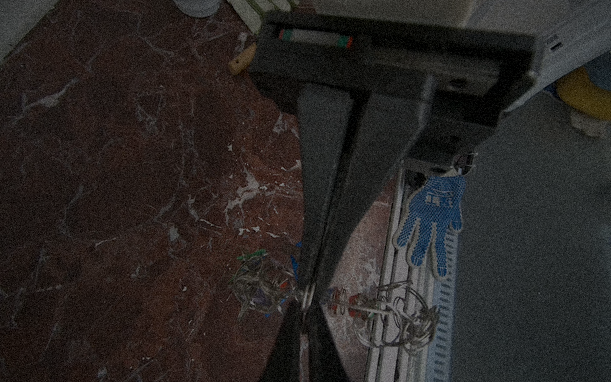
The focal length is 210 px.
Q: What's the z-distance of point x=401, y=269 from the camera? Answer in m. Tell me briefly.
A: Looking through the camera, point x=401, y=269 is about 0.368 metres away.
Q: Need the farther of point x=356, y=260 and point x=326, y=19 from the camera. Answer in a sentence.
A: Seen from the camera, of point x=356, y=260 and point x=326, y=19 the further one is point x=356, y=260.
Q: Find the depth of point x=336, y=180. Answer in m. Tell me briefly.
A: The range from the camera to point x=336, y=180 is 0.089 metres.
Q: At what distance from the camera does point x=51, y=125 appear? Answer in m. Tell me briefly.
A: Along the camera's viewing axis, point x=51, y=125 is 0.341 metres out.
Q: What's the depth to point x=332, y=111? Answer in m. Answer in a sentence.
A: The distance from the camera to point x=332, y=111 comes out to 0.080 metres.
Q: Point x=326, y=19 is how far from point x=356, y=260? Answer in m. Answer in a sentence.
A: A straight line from point x=356, y=260 to point x=326, y=19 would be 0.335 metres long.
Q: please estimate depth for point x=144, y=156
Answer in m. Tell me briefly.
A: The scene depth at point x=144, y=156 is 0.352 metres.
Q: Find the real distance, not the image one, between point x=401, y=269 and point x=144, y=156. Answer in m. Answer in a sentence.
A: The vector from point x=401, y=269 to point x=144, y=156 has a length of 0.465 metres.
